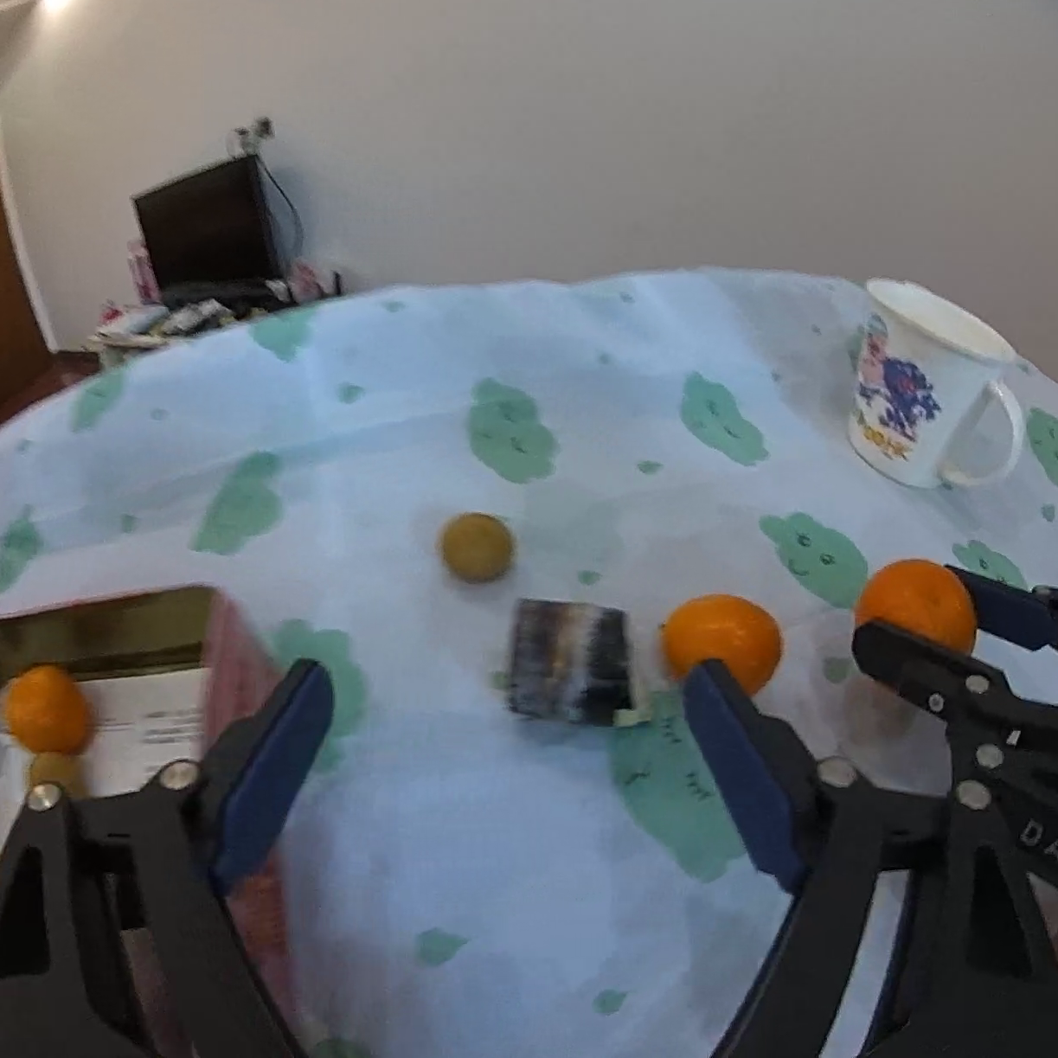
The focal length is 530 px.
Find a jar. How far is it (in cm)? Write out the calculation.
Pixel: (571, 660)
Opposite edges: (508, 655), (631, 669)
Apparent span = sqrt((631 - 508)^2 + (669 - 655)^2) = 124 px
Physical span ≈ 3.5 cm
Depth = focal length * physical span / apparent span = 530 * 3.5 / 124 = 15.0 cm
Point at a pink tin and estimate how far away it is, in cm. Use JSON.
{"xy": [89, 616], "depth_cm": 15.0}
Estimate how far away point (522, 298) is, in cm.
29.0
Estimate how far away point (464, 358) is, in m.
0.280
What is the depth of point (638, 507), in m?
0.236
